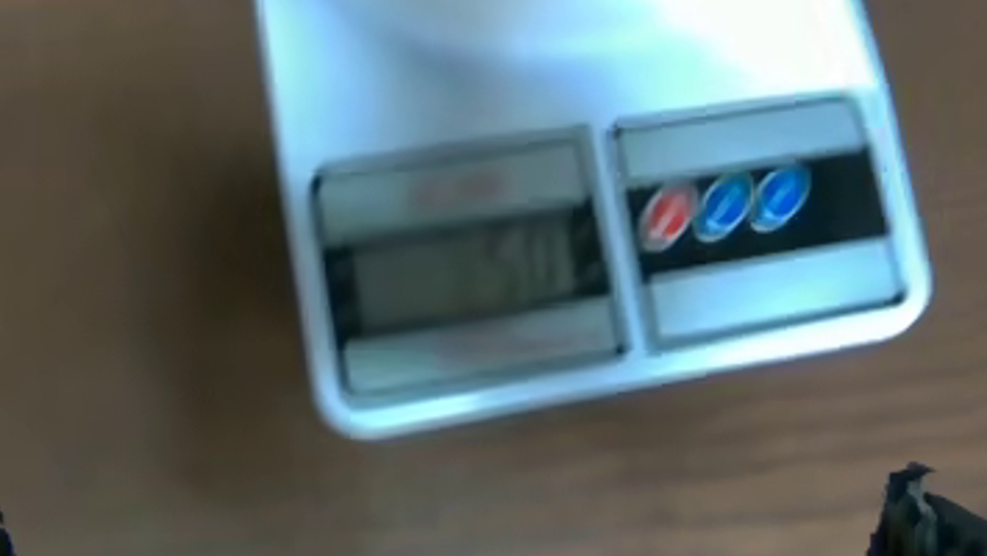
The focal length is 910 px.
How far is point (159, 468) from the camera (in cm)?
21.5
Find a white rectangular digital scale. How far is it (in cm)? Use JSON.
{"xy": [385, 65], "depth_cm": 22.2}
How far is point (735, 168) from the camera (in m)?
0.22
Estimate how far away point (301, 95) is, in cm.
21.9
